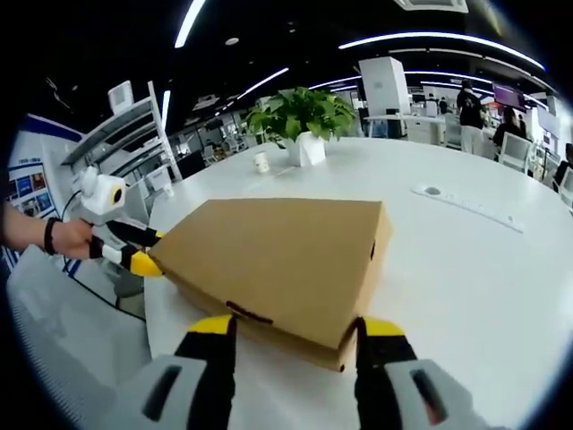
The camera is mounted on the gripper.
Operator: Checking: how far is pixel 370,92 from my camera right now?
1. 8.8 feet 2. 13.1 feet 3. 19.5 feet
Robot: 2. 13.1 feet
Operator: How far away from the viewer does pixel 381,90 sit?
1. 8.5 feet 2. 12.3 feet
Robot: 2. 12.3 feet
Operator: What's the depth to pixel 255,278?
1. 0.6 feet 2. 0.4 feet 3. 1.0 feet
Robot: 2. 0.4 feet
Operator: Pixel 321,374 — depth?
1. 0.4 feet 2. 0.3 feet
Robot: 1. 0.4 feet
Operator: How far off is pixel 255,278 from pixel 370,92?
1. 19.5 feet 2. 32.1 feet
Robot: 1. 19.5 feet
